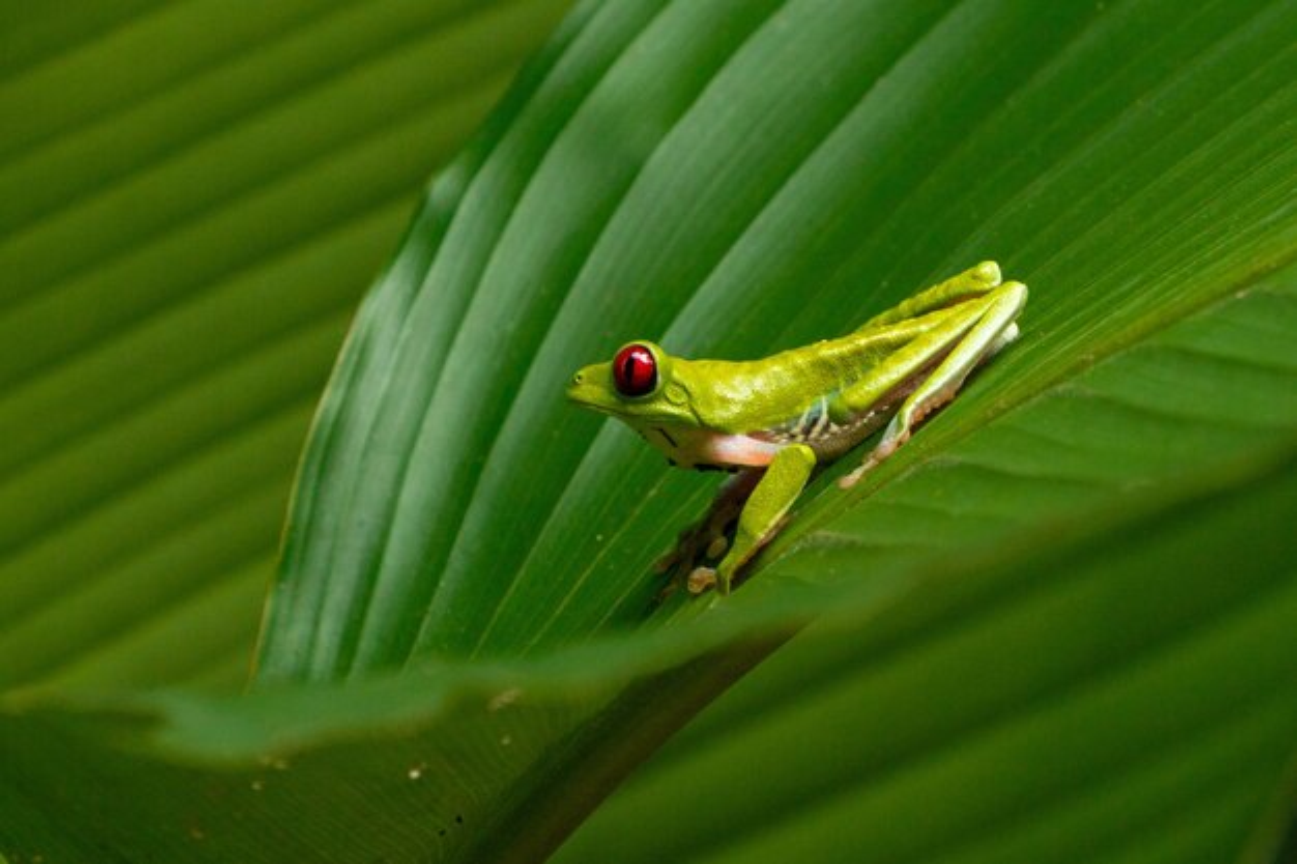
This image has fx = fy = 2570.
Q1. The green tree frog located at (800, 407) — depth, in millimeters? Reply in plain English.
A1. Relative to the camera, the green tree frog located at (800, 407) sits at a depth of 297 millimeters.

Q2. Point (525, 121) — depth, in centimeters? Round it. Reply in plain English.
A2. In camera coordinates, point (525, 121) has a depth of 32 centimeters.

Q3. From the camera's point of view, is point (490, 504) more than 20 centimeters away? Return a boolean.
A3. True

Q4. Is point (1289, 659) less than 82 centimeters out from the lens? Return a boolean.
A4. True

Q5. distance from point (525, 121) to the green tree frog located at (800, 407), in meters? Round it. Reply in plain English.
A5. As the crow flies, point (525, 121) to the green tree frog located at (800, 407) is 0.06 meters.

